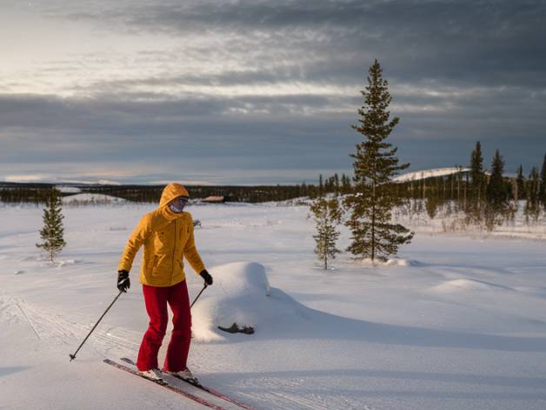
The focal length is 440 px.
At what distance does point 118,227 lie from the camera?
3230 cm

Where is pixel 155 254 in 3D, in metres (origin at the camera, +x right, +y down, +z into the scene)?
(-1.41, 0.59, 5.18)

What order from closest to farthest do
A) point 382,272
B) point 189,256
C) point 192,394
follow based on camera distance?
point 192,394
point 189,256
point 382,272

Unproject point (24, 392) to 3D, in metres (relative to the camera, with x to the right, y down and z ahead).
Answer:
(-2.69, 2.02, 4.64)

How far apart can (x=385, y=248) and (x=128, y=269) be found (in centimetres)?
1373

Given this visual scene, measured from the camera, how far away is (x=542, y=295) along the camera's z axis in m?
11.4

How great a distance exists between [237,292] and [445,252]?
52.7 ft

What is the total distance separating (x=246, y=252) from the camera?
66.3 feet

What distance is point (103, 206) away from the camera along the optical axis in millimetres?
76242

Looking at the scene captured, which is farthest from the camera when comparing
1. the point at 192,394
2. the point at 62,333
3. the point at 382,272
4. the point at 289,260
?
the point at 289,260

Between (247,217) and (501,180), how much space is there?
3595cm

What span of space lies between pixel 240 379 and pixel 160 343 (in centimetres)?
103

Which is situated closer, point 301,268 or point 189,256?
point 189,256

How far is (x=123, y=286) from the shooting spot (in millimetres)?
5215

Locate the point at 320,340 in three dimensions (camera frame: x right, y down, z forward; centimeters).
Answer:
(64, 194, 670)

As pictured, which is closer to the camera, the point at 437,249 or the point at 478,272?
the point at 478,272

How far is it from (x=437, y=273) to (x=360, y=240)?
3.55 metres

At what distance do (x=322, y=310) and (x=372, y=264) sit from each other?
849 centimetres

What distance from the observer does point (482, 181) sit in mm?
61712

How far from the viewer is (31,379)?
505 cm

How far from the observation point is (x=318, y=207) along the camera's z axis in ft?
53.9

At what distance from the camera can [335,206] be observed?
16454 millimetres

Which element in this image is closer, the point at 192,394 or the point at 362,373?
the point at 192,394
